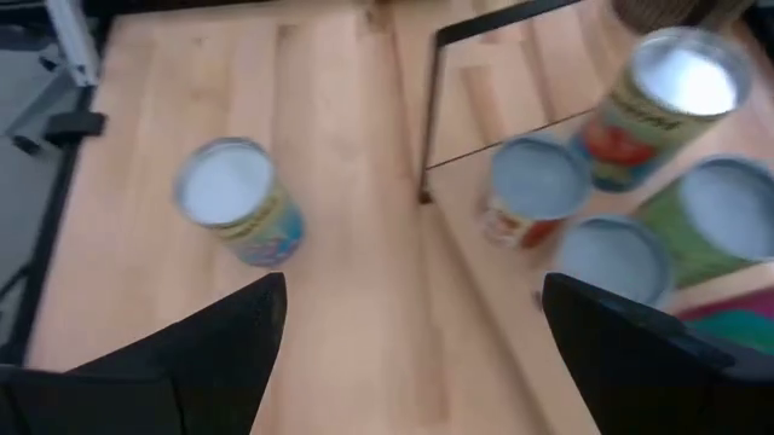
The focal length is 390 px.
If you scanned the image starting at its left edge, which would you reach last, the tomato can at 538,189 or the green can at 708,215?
The green can.
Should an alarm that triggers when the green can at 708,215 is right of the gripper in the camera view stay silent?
No.
